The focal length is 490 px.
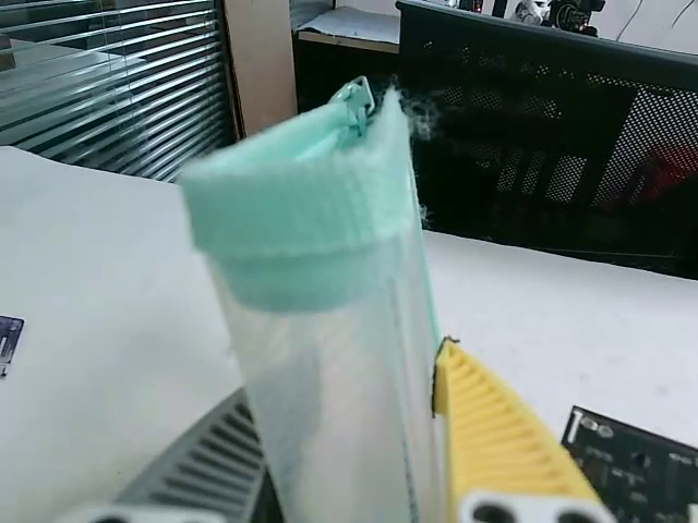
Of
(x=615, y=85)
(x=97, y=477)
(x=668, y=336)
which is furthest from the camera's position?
(x=615, y=85)

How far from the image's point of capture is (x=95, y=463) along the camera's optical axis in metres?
0.258

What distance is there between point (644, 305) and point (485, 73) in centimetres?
29.4

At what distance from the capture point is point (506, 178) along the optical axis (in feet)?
2.007

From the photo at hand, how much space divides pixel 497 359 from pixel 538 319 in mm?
60

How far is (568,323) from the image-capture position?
374mm

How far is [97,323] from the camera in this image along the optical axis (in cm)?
34.7

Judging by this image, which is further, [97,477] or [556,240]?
[556,240]

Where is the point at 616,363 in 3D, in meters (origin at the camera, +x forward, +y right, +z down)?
(0.340, 0.183, 0.068)

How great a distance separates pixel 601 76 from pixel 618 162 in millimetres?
110

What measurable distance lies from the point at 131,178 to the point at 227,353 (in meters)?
0.306

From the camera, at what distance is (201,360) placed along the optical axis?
323 mm

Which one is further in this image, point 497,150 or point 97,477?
point 497,150

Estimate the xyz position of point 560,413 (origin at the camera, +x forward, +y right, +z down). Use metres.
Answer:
(0.301, 0.127, 0.091)

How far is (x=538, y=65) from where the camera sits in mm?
515

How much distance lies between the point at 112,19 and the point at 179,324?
2.405 ft

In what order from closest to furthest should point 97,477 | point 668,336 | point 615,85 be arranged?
point 97,477, point 668,336, point 615,85

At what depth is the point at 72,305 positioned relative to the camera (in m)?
0.360

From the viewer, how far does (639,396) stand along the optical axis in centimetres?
31.6

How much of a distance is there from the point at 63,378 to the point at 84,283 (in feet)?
0.330

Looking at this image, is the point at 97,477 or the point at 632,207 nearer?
the point at 97,477

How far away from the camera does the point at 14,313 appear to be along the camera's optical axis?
0.348 m

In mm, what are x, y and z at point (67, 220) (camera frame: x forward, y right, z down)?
(459, -263, -41)
